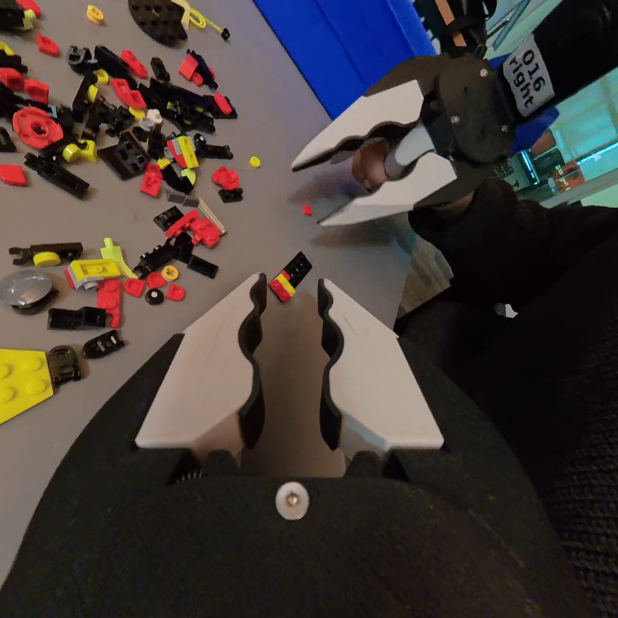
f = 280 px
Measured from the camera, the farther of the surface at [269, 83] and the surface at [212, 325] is the surface at [269, 83].
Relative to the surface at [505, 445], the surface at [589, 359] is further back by 4.6 inches.
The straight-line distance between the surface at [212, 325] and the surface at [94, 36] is 7.5 inches.
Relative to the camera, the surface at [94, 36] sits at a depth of 6.1 inches.
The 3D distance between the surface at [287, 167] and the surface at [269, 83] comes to 3.8 inches.
